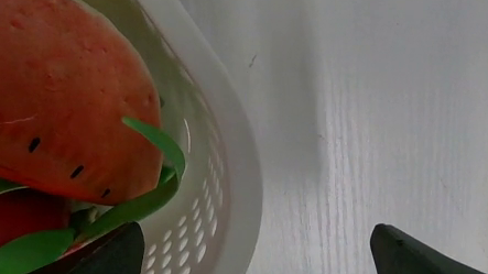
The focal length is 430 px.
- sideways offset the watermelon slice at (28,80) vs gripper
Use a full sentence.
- The lateral shift required before the jaws line up with the watermelon slice at (28,80) is 6.6 cm left.
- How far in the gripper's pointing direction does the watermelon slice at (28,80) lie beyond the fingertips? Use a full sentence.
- Depth-wise, along the approach, the watermelon slice at (28,80) lies in front of the fingers by 1.8 cm.
